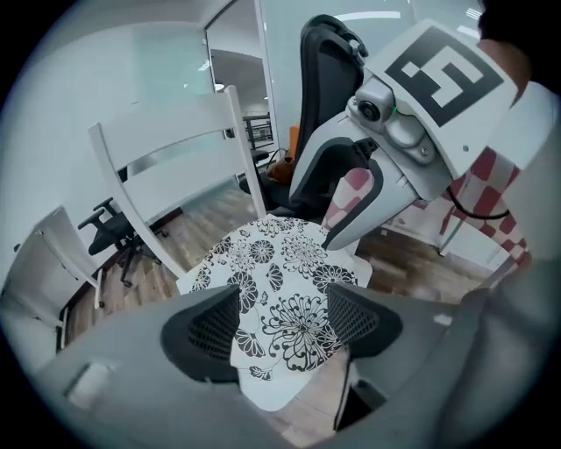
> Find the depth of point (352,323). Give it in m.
It's roughly 0.060 m from the lens.
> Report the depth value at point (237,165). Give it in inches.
It's roughly 14.4 in from the lens.
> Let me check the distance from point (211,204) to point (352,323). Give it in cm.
They're about 177.3 cm apart.
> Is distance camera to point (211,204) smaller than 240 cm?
Yes.
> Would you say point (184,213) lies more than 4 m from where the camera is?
No.
